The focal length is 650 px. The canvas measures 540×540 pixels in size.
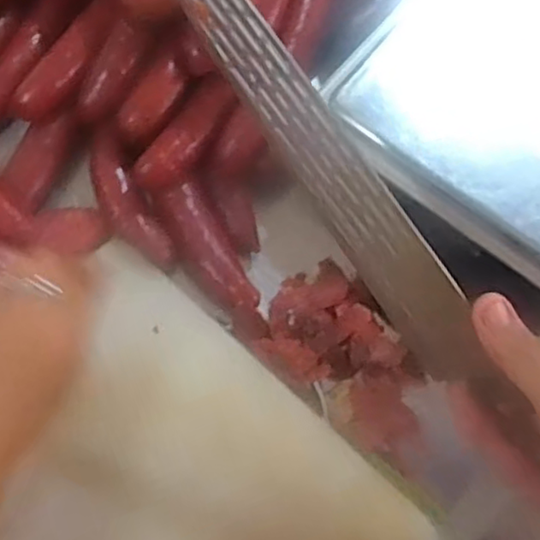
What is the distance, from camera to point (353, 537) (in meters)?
0.45

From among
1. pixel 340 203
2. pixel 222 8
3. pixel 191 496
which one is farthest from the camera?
pixel 191 496

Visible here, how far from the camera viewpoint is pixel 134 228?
48.1cm

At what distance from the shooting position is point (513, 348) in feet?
1.05

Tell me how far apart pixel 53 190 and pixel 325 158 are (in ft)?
0.88

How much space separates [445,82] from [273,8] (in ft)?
0.51

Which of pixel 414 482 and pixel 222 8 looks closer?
pixel 222 8

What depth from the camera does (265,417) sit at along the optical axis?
45.9cm

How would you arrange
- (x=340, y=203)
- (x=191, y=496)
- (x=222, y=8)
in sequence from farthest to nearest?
(x=191, y=496), (x=340, y=203), (x=222, y=8)

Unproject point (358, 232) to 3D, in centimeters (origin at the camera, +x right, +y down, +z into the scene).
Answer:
(4.1, -2.0, 32.8)

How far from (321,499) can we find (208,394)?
0.310 ft

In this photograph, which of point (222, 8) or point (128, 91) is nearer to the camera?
point (222, 8)

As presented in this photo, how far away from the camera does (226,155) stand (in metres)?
0.47

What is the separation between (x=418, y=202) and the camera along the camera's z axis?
0.45 meters

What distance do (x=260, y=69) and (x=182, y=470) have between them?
27.6 centimetres

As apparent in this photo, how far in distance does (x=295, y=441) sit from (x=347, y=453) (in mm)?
34

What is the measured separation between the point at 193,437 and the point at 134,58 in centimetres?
27.4

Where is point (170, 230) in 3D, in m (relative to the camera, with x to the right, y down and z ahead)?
(-0.075, -0.030, 0.482)

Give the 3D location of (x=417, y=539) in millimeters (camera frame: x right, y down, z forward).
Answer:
(86, 160, 449)

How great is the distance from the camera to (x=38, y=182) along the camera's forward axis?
0.49 meters

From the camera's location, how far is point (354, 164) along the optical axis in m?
0.31

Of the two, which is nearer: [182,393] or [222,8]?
[222,8]

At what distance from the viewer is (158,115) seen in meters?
0.47
